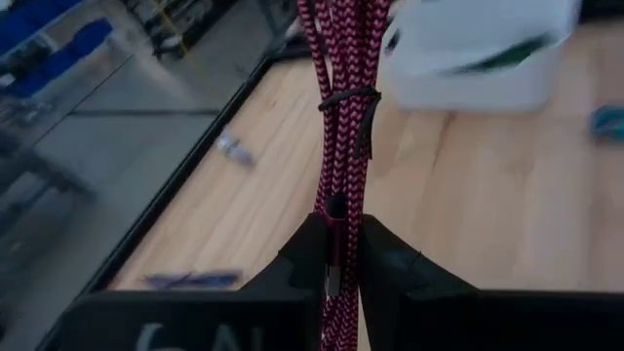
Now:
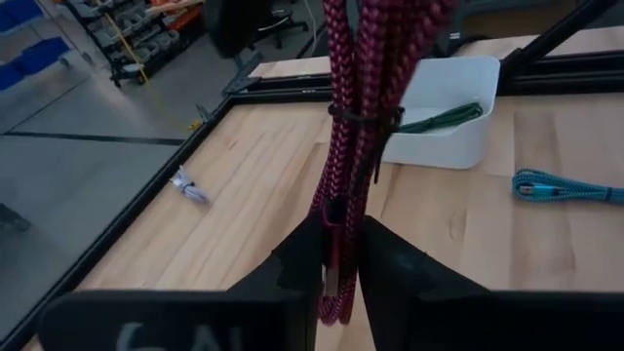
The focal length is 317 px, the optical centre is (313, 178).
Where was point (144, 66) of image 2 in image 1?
[183, 38]
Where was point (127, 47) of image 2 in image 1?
[166, 19]
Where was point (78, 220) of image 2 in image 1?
[137, 190]
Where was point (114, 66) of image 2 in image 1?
[155, 42]
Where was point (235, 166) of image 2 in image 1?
[277, 124]
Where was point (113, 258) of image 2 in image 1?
[169, 217]
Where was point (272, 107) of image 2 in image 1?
[311, 62]
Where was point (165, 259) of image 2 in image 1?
[216, 216]
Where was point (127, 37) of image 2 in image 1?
[165, 9]
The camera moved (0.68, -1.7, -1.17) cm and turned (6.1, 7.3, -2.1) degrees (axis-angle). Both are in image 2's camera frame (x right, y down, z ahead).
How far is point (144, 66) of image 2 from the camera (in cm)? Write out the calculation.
In image 1: (183, 38)
Lens distortion: small
Without the rotation = (183, 38) rotated by (-6.1, -7.3, 2.1) degrees = (145, 64)
Shift in y = 64 - 66 = -2 px, too small to triangulate
Depth by eye: about 372.3 cm
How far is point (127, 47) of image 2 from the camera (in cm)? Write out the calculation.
In image 1: (166, 19)
Lens distortion: small
Without the rotation = (166, 19) rotated by (-6.1, -7.3, 2.1) degrees = (128, 44)
Shift in y = 44 - 47 = -3 px, too small to triangulate
Depth by eye: about 344.9 cm
